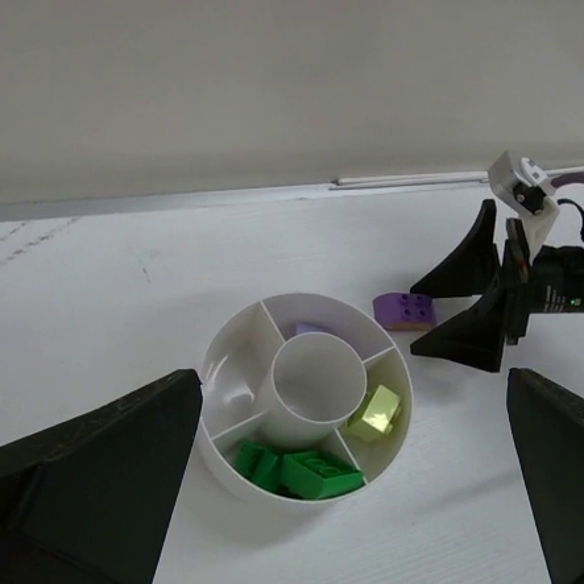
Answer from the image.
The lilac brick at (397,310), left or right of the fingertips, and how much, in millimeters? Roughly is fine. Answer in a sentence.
The left/right displacement of the lilac brick at (397,310) relative to the tool tip is 33 millimeters to the right.
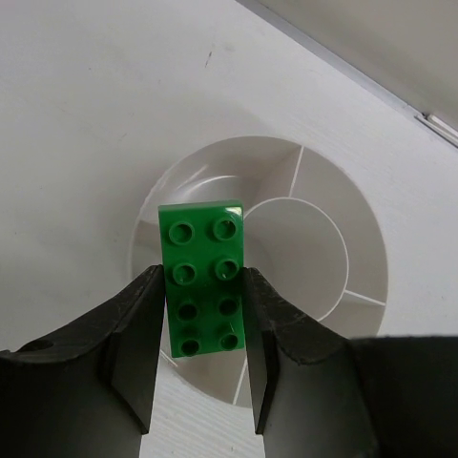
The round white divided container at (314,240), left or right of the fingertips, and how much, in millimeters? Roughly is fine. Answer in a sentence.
The left/right displacement of the round white divided container at (314,240) relative to the tool tip is 58 millimeters to the right.
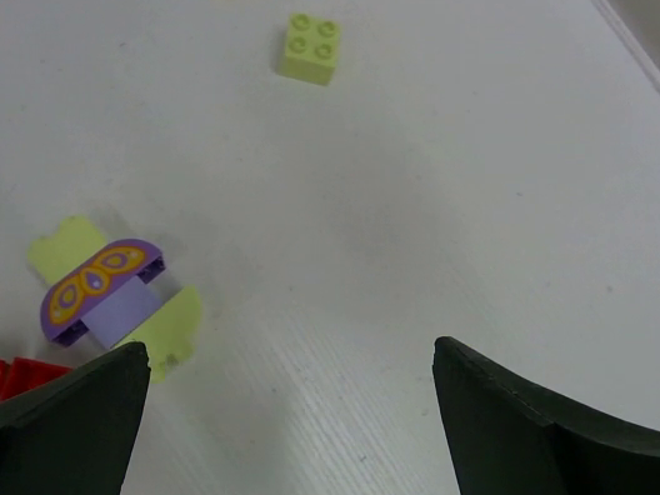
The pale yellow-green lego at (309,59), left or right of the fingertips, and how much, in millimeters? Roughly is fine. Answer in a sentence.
The left/right displacement of the pale yellow-green lego at (309,59) relative to the tool tip is 7 millimeters to the right.
